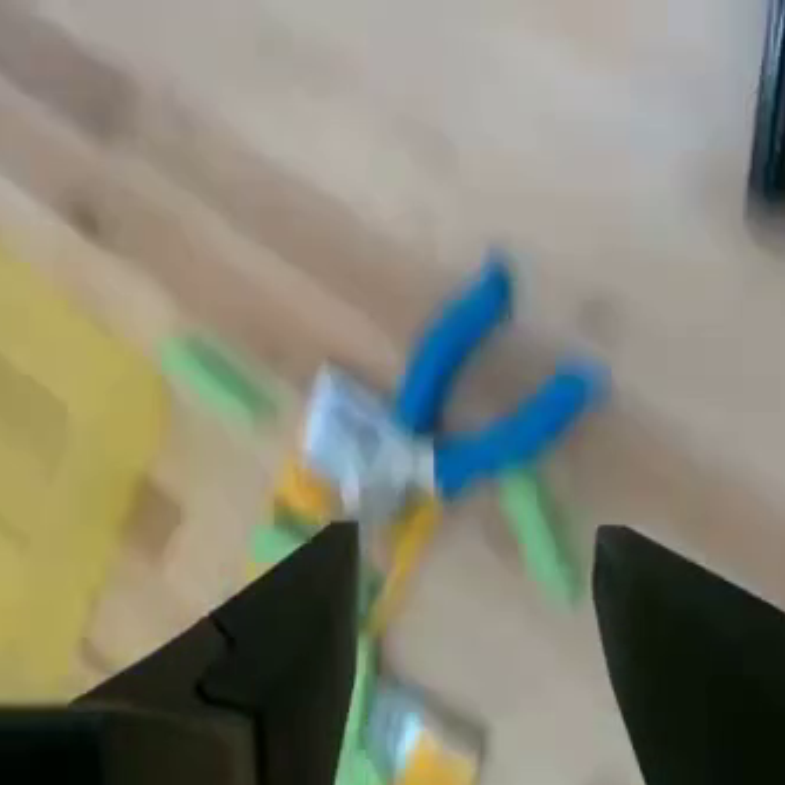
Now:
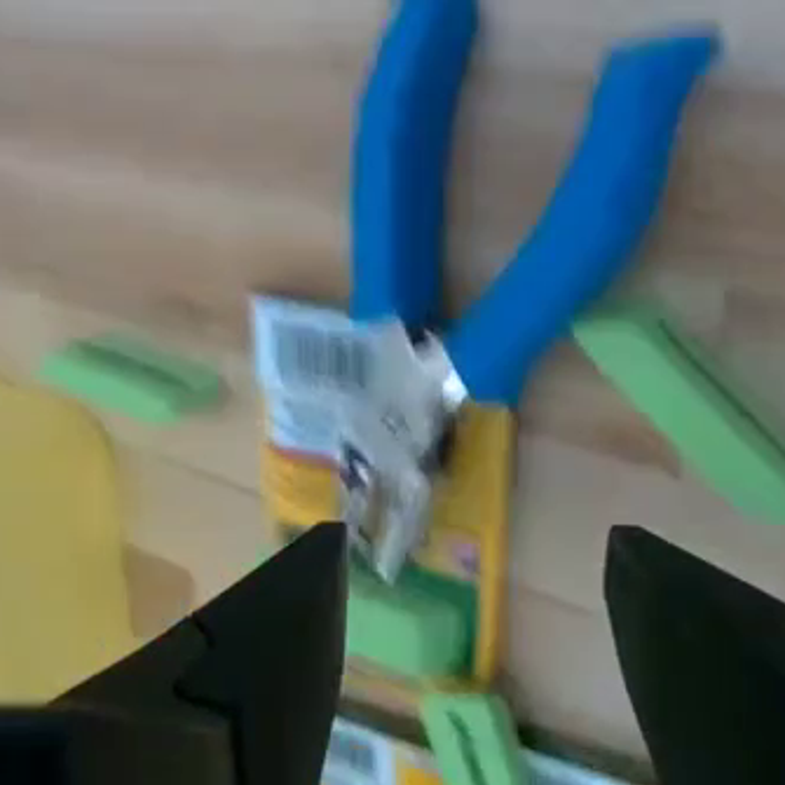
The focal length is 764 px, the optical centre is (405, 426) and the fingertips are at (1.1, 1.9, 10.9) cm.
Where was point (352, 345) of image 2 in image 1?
[375, 430]
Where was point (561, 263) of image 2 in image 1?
[512, 444]
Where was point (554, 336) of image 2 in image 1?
[493, 473]
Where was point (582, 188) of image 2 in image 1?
[536, 417]
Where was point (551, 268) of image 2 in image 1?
[507, 444]
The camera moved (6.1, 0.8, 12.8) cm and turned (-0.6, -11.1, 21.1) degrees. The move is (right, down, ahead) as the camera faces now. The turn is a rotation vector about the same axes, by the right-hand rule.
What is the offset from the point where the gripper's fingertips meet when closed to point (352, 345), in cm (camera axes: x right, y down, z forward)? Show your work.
Match in image 1: (375, 430)
Lens distortion: small
With the camera's turn undone = (375, 430) rotated by (0.6, 11.1, -21.1) degrees = (523, 406)
Parallax in x = 523 − 352 = 171 px
Pixels from centre = 523 − 405 = 118 px
Depth = (focal length × move right − pixels from centre × move ahead) / parallax = (764 × 6.1 − 118 × 12.8) / 171 = (4660.4 − 1510.4) / 171 = 3150 / 171 = 18.4 cm
Right of the camera = (x − centre x) × depth / focal length = (352 − 405) × 18.4 / 764 = -1.3 cm
Down from the camera = (y − centre y) × depth / focal length = (345 − 426) × 18.4 / 764 = -2.0 cm
From the fingertips = (right, down, depth) − fingertips = (-1.3, -2.0, 18.4) − (1.1, 1.9, 10.9) = (-2.4, -3.9, 7.5) cm
If I closed now, would that point be between the fingertips? no
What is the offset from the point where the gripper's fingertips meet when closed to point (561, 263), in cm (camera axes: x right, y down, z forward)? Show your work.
Match in image 1: (512, 444)
Lens distortion: small
With the camera's turn undone = (512, 444) rotated by (0.6, 11.1, -21.1) degrees = (663, 367)
Parallax in y = 367 − 263 = 104 px
Pixels from centre = 367 − 426 = -59 px
Depth = (focal length × move down − pixels from centre × move ahead) / parallax = (764 × 0.8 − (-59) × 12.8) / 104 = (611.2 − (-755.2)) / 104 = 1366.4 / 104 = 13.1 cm
Right of the camera = (x − centre x) × depth / focal length = (561 − 405) × 13.1 / 764 = 2.7 cm
Down from the camera = (y − centre y) × depth / focal length = (263 − 426) × 13.1 / 764 = -2.8 cm
From the fingertips = (right, down, depth) − fingertips = (2.7, -2.8, 13.1) − (1.1, 1.9, 10.9) = (1.6, -4.7, 2.2) cm
If I closed now, would that point be between the fingertips? no
